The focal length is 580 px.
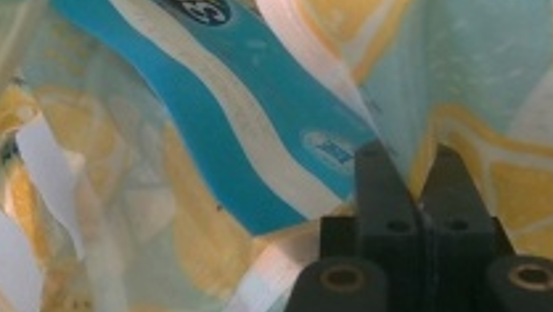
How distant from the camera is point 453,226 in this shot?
8.1 centimetres

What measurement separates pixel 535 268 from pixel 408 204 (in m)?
0.02

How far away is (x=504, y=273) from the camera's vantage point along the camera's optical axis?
0.07 meters

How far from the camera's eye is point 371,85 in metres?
0.11

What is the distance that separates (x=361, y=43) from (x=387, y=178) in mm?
27

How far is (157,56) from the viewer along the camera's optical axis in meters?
0.11

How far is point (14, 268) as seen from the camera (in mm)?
401

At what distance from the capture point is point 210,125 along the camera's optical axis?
111 mm

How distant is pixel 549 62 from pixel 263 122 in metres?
0.06

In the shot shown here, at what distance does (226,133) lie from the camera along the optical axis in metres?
0.11

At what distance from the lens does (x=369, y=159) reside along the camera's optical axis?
0.11m

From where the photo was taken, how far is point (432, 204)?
3.40 inches

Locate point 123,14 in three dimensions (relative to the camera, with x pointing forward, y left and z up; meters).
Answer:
(0.111, 0.028, 0.026)

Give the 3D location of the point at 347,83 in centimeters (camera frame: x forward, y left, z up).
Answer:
(10.8, -1.4, 1.4)

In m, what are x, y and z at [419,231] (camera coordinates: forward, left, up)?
(0.082, -0.021, -0.011)
